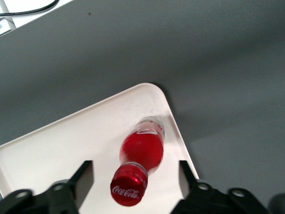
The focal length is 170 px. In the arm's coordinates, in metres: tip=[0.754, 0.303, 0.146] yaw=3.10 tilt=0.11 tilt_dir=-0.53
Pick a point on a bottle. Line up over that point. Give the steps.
Bottle: pixel (141, 149)
Where the gripper would land: (133, 166)
Gap right in the image ~ 0.005 m
Gap up in the image ~ 0.008 m
Image right, in the arm's axes = (cos(yaw), sin(yaw)) = (cos(3.10), sin(3.10)) = (-0.999, 0.042)
Image up, in the arm's axes = (-sin(yaw), cos(yaw)) = (-0.042, -0.999)
Move = gap right * image right + gap up * image up = 0.005 * (-0.999, 0.042) + 0.008 * (-0.042, -0.999) = (-0.005, -0.008) m
Goal = tip + move = (0.754, 0.303) + (-0.005, -0.008) = (0.749, 0.295) m
Distance to move = sqrt((-0.005)**2 + (-0.008)**2) = 0.009 m
Lined up before the move (within 0.02 m)? 0.009 < 0.02, so yes
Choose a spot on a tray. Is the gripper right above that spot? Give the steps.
Tray: pixel (67, 142)
Where the gripper would land: (133, 166)
Gap right in the image ~ -0.150 m
Gap up in the image ~ -0.024 m, after correcting for the viewing angle (in raw pixels, the point is above the landing spot)
Image right, in the arm's axes = (cos(yaw), sin(yaw)) = (cos(3.10), sin(3.10)) = (-0.999, 0.042)
Image up, in the arm's axes = (-sin(yaw), cos(yaw)) = (-0.042, -0.999)
Move = gap right * image right + gap up * image up = -0.150 * (-0.999, 0.042) + (-0.024) * (-0.042, -0.999) = (0.151, 0.018) m
Goal = tip + move = (0.754, 0.303) + (0.151, 0.018) = (0.905, 0.321) m
Distance to move = sqrt(0.151**2 + 0.018**2) = 0.152 m
Lined up (within 0.02 m)? 0.152 >= 0.02, so no
